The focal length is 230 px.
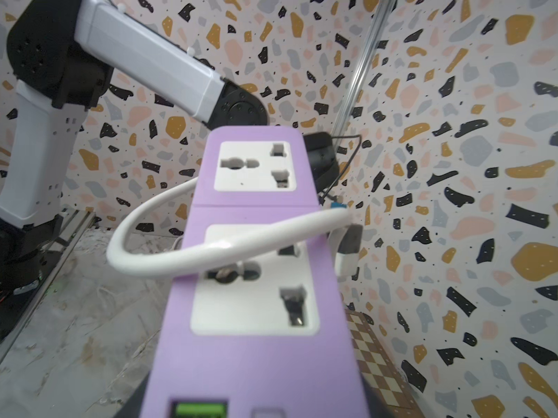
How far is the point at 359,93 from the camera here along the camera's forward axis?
82.8 centimetres

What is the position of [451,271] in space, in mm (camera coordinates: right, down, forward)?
(358, 122, 535)

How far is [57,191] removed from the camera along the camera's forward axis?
337 millimetres

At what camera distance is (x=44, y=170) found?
0.296 meters

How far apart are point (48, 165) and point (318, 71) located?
75.7 centimetres

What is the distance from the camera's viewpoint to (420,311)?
573 millimetres

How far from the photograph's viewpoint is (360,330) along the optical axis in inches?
23.11

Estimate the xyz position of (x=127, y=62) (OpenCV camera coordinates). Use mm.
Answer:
(-173, -157, 248)

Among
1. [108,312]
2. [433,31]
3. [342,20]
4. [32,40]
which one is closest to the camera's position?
[32,40]

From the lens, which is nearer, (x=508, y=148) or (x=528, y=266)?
(x=528, y=266)

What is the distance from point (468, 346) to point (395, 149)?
1.471ft

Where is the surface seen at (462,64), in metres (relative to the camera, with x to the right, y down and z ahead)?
(0.412, -0.307, 0.577)

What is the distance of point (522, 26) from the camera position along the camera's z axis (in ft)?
1.644

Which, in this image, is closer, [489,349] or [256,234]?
[256,234]

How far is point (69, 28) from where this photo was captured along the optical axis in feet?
0.746

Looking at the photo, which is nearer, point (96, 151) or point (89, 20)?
point (89, 20)

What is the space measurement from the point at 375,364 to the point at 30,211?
67.0cm

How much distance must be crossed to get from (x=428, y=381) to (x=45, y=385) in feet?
2.258

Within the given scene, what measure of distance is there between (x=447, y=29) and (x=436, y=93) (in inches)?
5.83

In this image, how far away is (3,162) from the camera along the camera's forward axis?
1.727ft

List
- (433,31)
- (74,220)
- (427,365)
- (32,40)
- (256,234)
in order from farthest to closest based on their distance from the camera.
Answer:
1. (433,31)
2. (74,220)
3. (427,365)
4. (32,40)
5. (256,234)

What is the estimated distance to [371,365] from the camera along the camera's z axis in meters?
0.501

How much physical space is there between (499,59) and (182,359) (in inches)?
28.90
